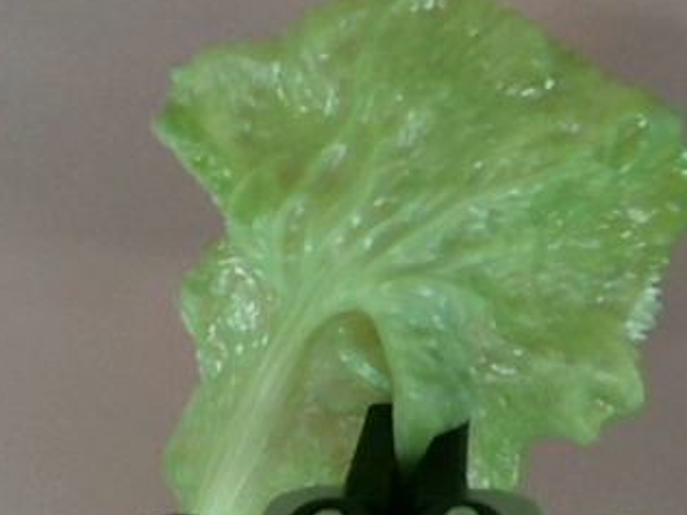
Looking at the spot at pixel (x=183, y=111) and the spot at pixel (x=118, y=9), what sits nearer the lens is the spot at pixel (x=183, y=111).
From where the picture was taken, the leaf at pixel (x=420, y=266) is about 15.2 centimetres away.
The leaf at pixel (x=420, y=266) lies at a distance from the spot at pixel (x=609, y=474) of about 23.5 centimetres.
The distance separating the spot at pixel (x=183, y=111) and the spot at pixel (x=583, y=24) is roughly 16.9 centimetres.
